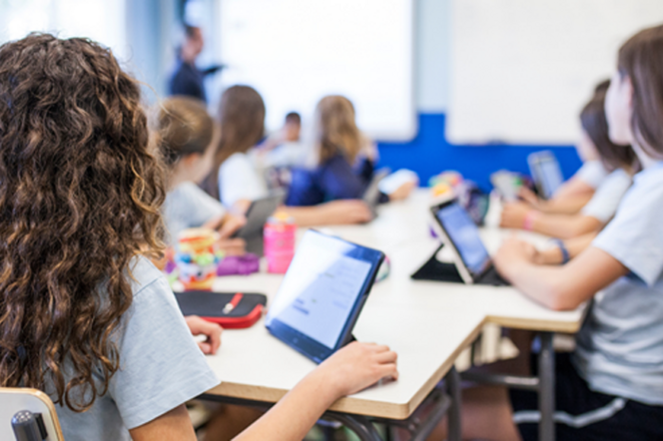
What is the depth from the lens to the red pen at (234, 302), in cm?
121.7
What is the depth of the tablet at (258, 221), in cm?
185.4
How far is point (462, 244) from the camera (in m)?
1.507
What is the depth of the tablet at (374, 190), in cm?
258.7
